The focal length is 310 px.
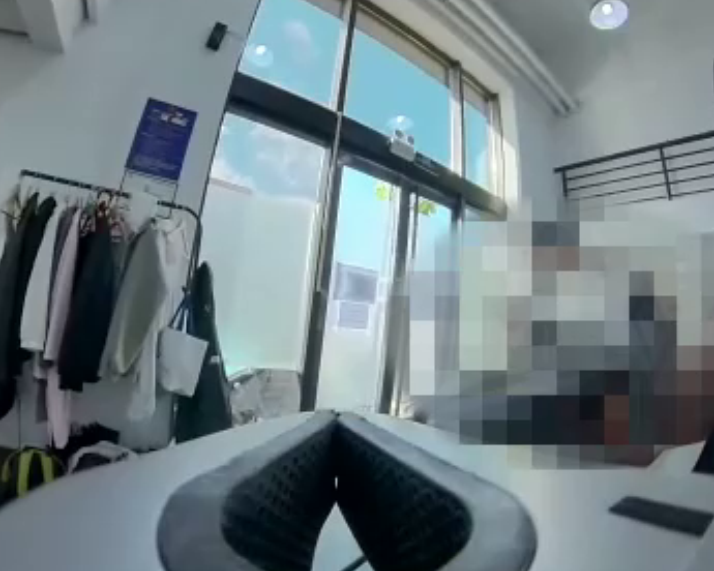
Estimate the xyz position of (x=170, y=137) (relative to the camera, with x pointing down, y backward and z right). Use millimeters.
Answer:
(-850, -1504, -1070)

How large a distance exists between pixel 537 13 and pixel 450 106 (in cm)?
244.1

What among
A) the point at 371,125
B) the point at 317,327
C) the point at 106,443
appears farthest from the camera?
the point at 371,125

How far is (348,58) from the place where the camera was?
102.51 inches

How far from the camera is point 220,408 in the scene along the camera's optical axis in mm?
1435

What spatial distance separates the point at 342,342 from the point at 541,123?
5114 mm

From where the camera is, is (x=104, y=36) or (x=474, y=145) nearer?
(x=104, y=36)

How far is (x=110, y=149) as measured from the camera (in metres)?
1.306

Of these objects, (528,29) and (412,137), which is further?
(528,29)

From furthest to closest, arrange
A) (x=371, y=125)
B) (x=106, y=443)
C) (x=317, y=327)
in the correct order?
(x=371, y=125), (x=317, y=327), (x=106, y=443)

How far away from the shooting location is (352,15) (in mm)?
2683

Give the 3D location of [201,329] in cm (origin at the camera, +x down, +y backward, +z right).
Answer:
(22.4, -140.4, -74.8)

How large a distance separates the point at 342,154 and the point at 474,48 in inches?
116.96

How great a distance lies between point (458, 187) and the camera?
3482 mm

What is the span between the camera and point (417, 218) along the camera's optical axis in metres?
3.136

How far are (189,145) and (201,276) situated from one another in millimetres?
810

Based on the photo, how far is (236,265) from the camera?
2.144 meters

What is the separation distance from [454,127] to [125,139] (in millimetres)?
3668

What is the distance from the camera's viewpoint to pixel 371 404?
9.218ft

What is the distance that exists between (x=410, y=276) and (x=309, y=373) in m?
1.367

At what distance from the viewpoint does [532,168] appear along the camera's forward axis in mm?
4297

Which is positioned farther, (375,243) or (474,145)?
(474,145)

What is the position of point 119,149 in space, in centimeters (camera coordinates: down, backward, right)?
(-72.9, -133.4, -129.2)
